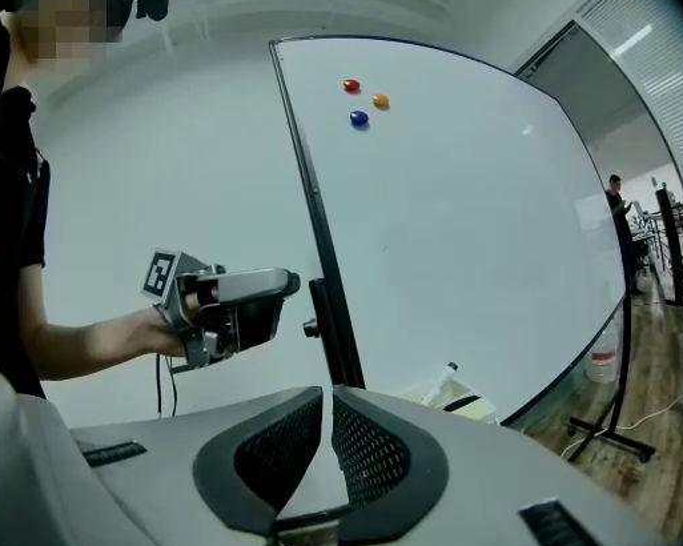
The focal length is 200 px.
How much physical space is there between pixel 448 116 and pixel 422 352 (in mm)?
426

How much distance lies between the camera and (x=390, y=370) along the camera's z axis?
238 mm

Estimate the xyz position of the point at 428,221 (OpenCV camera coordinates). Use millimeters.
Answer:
(122, -73, 272)

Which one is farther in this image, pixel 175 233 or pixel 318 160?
pixel 175 233

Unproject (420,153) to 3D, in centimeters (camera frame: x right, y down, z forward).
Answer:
(12.7, -19.0, 28.9)

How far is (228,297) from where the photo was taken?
7.28 inches

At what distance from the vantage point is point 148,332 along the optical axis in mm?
179

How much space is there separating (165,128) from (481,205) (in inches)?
51.90

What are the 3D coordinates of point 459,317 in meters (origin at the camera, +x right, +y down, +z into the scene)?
(0.168, 0.061, 0.260)

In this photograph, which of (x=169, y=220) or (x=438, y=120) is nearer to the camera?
(x=438, y=120)

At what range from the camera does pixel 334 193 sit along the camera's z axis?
0.256 m

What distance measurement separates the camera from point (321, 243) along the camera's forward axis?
24.1 centimetres

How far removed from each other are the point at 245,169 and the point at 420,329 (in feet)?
2.488

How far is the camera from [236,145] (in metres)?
0.670

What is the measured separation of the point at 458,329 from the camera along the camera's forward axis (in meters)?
0.258

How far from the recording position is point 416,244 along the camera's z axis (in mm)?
264

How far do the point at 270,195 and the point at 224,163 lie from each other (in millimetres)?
259

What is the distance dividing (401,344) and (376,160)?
257 millimetres

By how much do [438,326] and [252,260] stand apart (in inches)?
21.69

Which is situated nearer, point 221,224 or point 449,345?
point 449,345

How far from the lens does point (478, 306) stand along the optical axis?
0.877 feet
